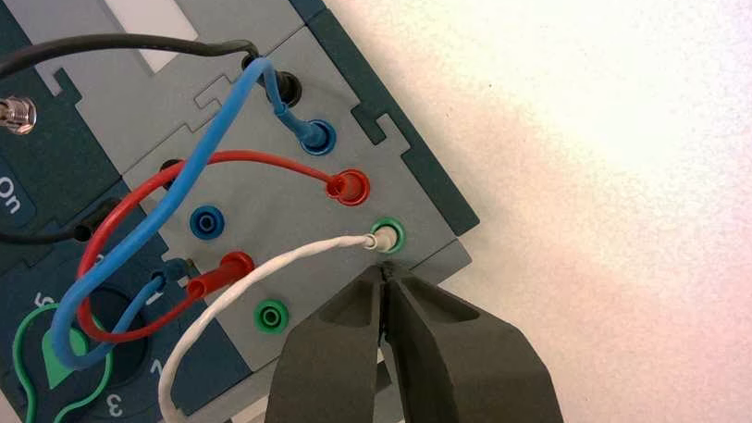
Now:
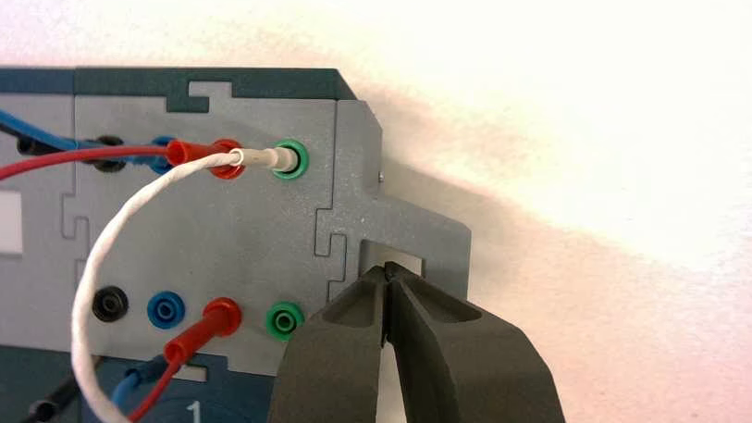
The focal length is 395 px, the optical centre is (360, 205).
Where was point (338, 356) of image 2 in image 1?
on the gripper
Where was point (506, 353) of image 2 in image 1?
on the gripper
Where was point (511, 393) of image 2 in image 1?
on the gripper
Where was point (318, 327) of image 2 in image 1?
on the gripper
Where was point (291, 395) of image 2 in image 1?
on the gripper
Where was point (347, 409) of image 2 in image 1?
on the gripper
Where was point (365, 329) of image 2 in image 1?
on the gripper
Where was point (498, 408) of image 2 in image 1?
on the gripper
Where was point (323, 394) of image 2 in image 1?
on the gripper
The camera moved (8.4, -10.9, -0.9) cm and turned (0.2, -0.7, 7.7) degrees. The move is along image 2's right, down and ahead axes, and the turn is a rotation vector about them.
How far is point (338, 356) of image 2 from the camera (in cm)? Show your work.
In image 1: it moves with the camera, so can't triangulate
Estimated depth ≈ 7.3 cm
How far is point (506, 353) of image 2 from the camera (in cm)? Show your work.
In image 1: it moves with the camera, so can't triangulate
Estimated depth ≈ 7.5 cm
